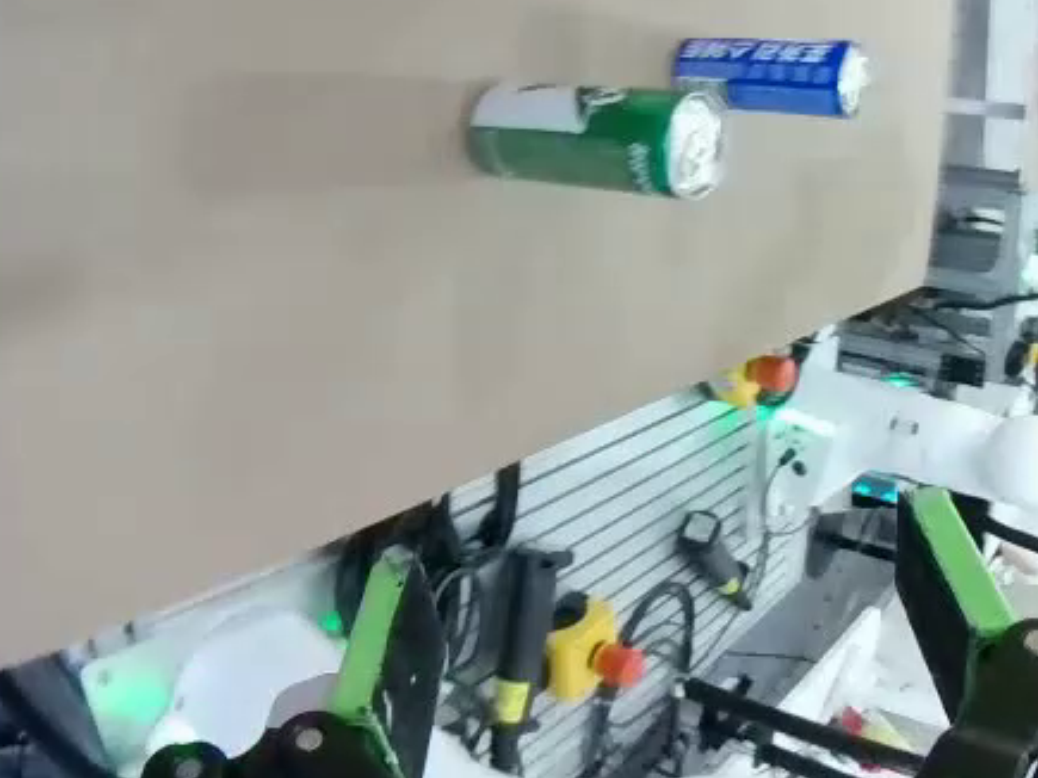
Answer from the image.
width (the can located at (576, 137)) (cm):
4.7
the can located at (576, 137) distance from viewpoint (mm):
406
